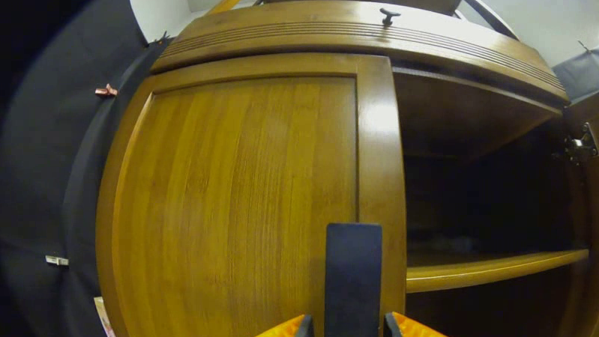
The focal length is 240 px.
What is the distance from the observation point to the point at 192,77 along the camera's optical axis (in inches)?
8.68

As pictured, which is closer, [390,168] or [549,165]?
[390,168]

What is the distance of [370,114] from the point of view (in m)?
0.183

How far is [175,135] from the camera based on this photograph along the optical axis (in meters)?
0.200

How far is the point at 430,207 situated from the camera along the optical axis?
0.512 meters

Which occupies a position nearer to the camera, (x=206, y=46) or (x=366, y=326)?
(x=366, y=326)

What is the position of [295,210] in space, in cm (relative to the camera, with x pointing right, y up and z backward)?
(-0.4, -3.3, -16.7)

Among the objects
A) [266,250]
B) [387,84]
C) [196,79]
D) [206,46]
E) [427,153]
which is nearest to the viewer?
[266,250]

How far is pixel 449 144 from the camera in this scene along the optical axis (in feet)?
1.341

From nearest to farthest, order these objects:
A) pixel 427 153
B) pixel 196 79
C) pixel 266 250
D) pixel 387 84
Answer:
1. pixel 266 250
2. pixel 387 84
3. pixel 196 79
4. pixel 427 153

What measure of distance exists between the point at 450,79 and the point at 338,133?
6.03 inches

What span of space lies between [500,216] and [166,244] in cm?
51.6

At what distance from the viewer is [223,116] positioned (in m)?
0.201

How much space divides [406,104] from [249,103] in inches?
7.81

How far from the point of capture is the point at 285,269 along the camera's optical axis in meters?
0.153

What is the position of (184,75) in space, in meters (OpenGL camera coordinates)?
(-0.130, 0.118, -0.224)

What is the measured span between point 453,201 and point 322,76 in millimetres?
502

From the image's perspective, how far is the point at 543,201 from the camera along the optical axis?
0.702 feet

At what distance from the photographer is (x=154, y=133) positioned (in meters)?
0.203

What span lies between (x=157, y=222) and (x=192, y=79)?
16.1cm

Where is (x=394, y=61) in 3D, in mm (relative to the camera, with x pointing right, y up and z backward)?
(92, 133, -217)

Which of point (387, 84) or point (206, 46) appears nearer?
point (387, 84)

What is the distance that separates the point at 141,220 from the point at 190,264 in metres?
0.066
